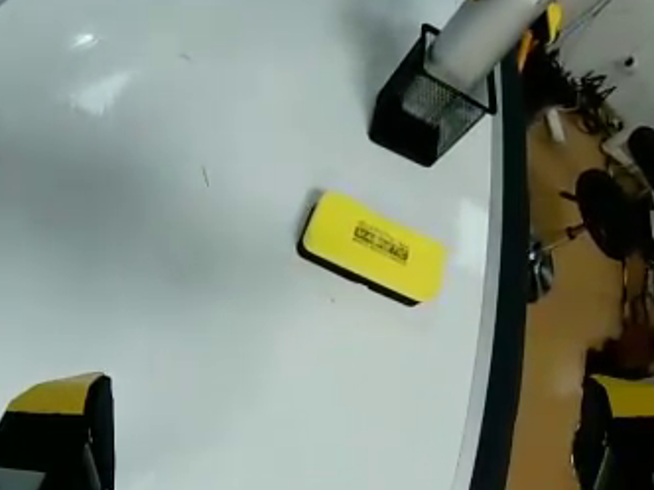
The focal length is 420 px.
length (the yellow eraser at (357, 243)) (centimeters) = 11.5
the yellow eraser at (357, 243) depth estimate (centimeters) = 30.4
